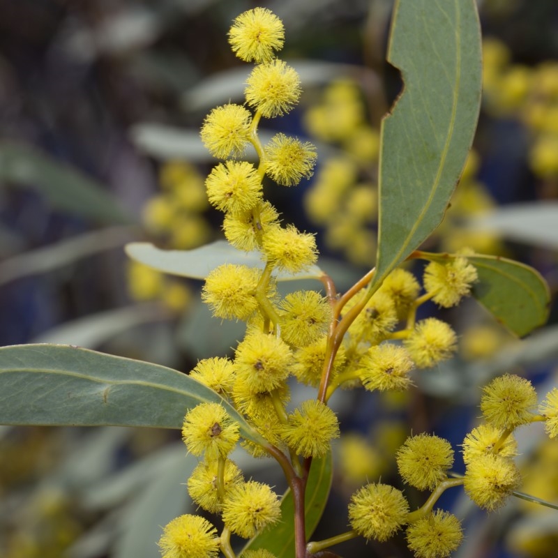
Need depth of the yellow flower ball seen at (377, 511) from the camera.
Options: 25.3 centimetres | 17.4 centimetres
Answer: 17.4 centimetres
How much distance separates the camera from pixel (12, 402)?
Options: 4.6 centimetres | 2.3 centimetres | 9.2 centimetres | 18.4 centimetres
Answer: 18.4 centimetres
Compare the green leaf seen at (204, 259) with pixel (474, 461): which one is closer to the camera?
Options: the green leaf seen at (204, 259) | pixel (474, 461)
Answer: pixel (474, 461)
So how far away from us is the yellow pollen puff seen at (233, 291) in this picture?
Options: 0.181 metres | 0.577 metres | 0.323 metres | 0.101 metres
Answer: 0.181 metres
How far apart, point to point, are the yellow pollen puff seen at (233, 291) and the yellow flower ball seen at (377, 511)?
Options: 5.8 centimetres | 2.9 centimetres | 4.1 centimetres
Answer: 4.1 centimetres
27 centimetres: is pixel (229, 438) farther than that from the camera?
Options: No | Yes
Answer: No
